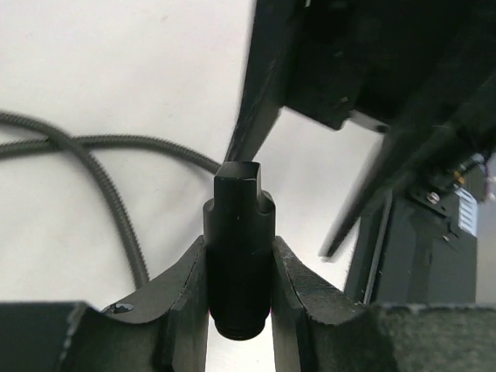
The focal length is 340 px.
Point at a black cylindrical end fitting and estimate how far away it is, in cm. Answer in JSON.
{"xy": [240, 215], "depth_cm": 10.5}
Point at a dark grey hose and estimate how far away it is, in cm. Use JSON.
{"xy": [94, 168], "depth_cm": 32.1}
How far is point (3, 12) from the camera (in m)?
0.383
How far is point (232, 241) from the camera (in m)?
0.107
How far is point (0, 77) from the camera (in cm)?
34.8
